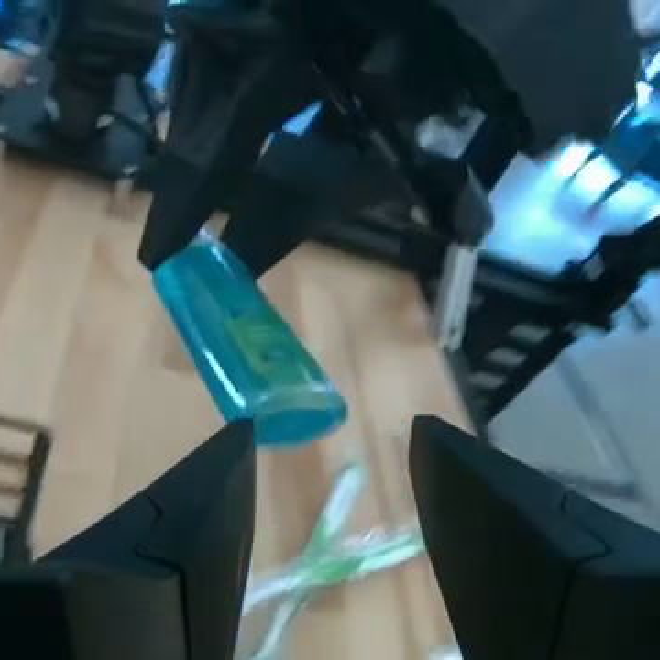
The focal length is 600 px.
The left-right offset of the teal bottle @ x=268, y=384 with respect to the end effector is 1.5 centimeters to the left.
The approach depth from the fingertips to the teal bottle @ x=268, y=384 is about 3.5 centimeters.
